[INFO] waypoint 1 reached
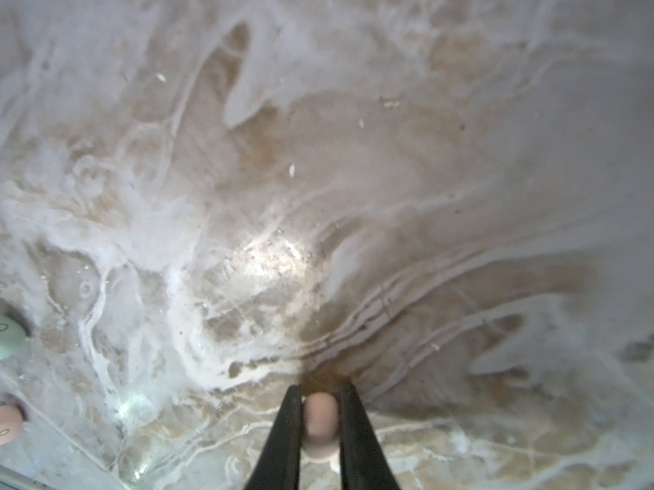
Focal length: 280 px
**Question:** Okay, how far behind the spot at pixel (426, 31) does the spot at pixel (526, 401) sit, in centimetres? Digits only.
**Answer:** 2.6

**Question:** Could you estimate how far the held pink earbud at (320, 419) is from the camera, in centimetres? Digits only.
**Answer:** 8.6

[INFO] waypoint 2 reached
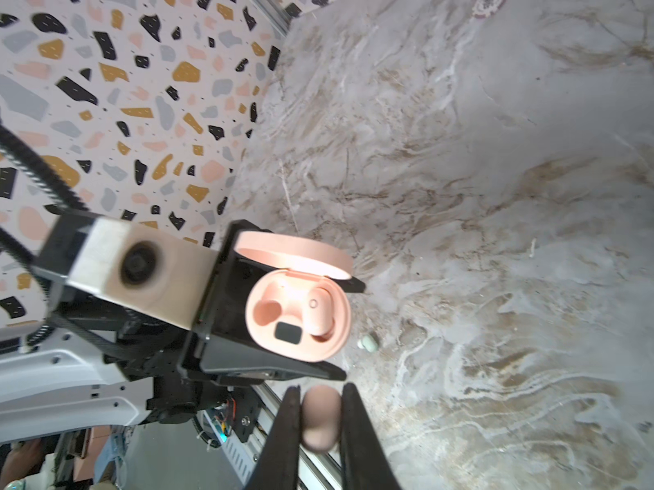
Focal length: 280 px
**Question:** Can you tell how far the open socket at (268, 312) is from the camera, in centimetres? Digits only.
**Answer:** 15.1

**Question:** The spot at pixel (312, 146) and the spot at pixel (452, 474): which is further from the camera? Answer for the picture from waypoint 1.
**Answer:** spot at pixel (452, 474)

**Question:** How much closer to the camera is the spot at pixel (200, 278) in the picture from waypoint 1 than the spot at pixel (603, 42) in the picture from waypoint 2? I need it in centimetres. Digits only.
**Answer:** 18.9

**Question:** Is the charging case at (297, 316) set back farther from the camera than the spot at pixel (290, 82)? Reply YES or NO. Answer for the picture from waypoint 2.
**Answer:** NO

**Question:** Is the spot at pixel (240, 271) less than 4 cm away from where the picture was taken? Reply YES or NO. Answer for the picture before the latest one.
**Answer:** NO

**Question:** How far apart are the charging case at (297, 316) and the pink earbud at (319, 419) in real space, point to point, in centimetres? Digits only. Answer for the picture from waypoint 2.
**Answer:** 6.3

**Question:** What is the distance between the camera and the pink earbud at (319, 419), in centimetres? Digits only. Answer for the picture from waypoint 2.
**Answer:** 8.3

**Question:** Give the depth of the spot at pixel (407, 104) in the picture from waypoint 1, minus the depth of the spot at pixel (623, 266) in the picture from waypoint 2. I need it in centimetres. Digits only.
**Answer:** -17.6

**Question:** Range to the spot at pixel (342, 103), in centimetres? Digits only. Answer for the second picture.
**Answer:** 50.2

